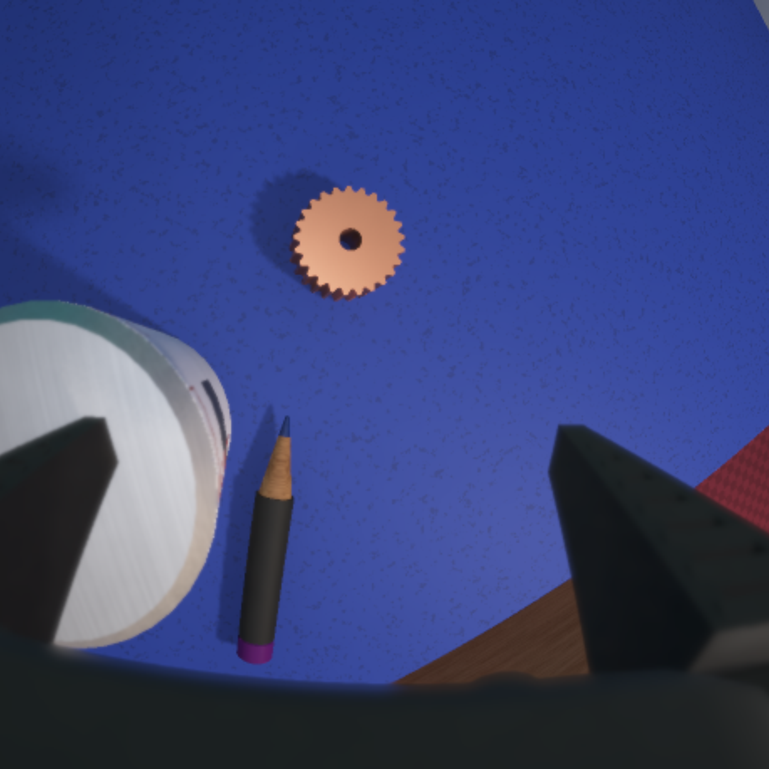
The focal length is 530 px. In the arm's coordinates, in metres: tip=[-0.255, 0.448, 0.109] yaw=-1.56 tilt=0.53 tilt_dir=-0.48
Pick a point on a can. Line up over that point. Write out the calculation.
Can: at (149, 423)
Spot straight below the gripper: (275, 395)
Error right in the picture ≈ -0.030 m
Error up in the picture ≈ 0.002 m
Picture right, in the arm's axes = (cos(yaw), sin(yaw)) = (cos(-1.56), sin(-1.56)) = (0.011, -1.000)
Picture up, in the arm's axes = (-sin(yaw), cos(yaw)) = (1.000, 0.011)
Move = error right × picture right + error up × picture up = -0.030 × (0.011, -1.000) + 0.002 × (1.000, 0.011) = (0.002, 0.030) m
Goal = tip + move = (-0.255, 0.448) + (0.002, 0.030) = (-0.253, 0.478) m
Length of the move = √(0.002² + 0.030²) = 0.030 m
Lined up already (within 0.02 m)? 0.030 ≥ 0.02, so no
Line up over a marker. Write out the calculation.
Marker: at (267, 555)
Spot straight below the gripper: (275, 395)
Error right in the picture ≈ -0.006 m
Error up in the picture ≈ -0.060 m
Picture right, in the arm's axes = (cos(yaw), sin(yaw)) = (cos(-1.56), sin(-1.56)) = (0.011, -1.000)
Picture up, in the arm's axes = (-sin(yaw), cos(yaw)) = (1.000, 0.011)
Move = error right × picture right + error up × picture up = -0.006 × (0.011, -1.000) + (-0.060) × (1.000, 0.011) = (-0.060, 0.005) m
Goal = tip + move = (-0.255, 0.448) + (-0.060, 0.005) = (-0.315, 0.453) m
Length of the move = √((-0.060)² + 0.005²) = 0.060 m
Lined up already (within 0.02 m)? 0.060 ≥ 0.02, so no
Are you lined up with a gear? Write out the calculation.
Gear: at (356, 228)
Spot straight below the gripper: (275, 395)
Error right in the picture ≈ 0.027 m
Error up in the picture ≈ 0.063 m
Picture right, in the arm's axes = (cos(yaw), sin(yaw)) = (cos(-1.56), sin(-1.56)) = (0.011, -1.000)
Picture up, in the arm's axes = (-sin(yaw), cos(yaw)) = (1.000, 0.011)
Move = error right × picture right + error up × picture up = 0.027 × (0.011, -1.000) + 0.063 × (1.000, 0.011) = (0.063, -0.026) m
Goal = tip + move = (-0.255, 0.448) + (0.063, -0.026) = (-0.192, 0.422) m
Length of the move = √(0.063² + (-0.026)²) = 0.068 m
Lined up (within 0.02 m)? 0.068 ≥ 0.02, so no
